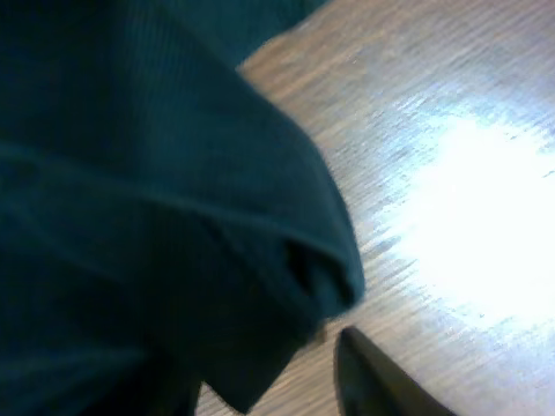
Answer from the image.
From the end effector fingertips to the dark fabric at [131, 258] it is 4 cm.
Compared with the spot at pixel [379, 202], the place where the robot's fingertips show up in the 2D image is lower.
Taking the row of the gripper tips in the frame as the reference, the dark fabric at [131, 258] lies above it.
